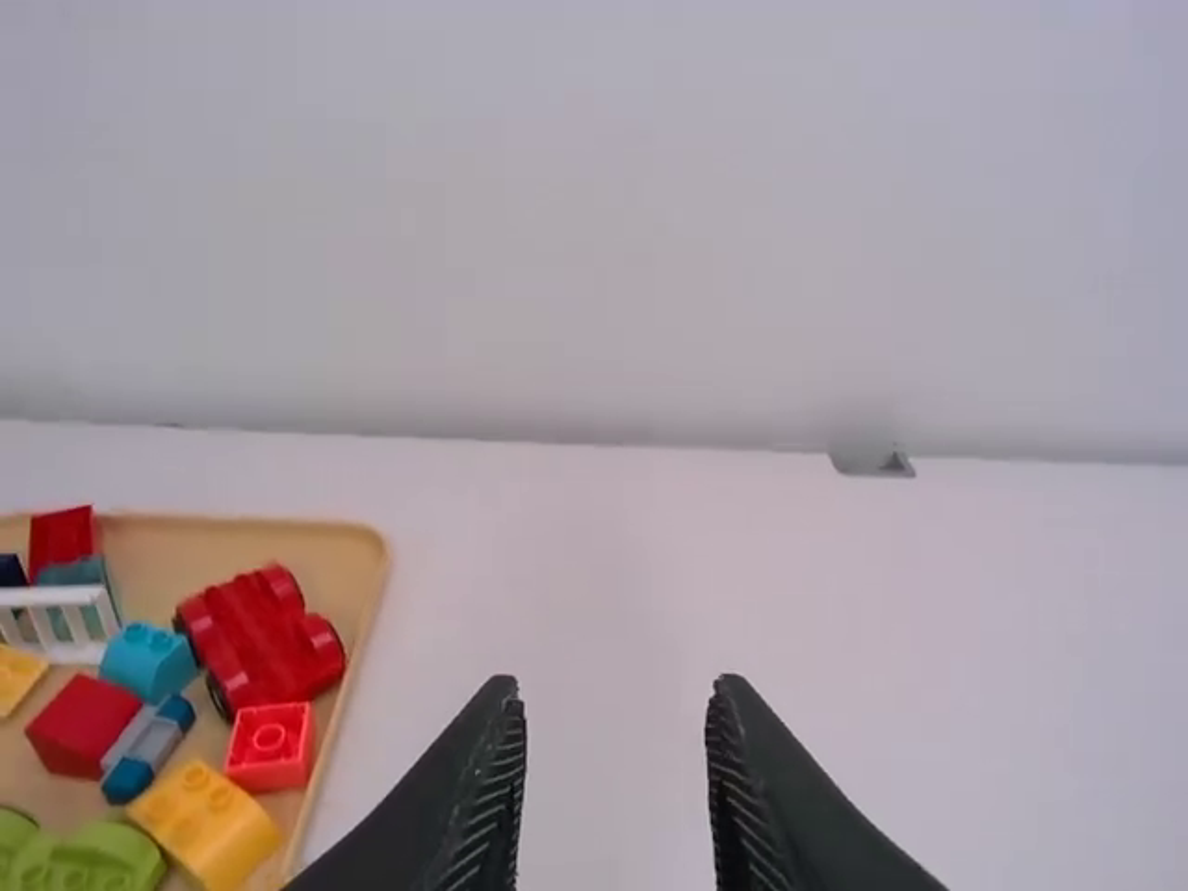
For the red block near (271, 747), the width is 0.036 m.
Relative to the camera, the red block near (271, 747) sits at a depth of 0.321 m.
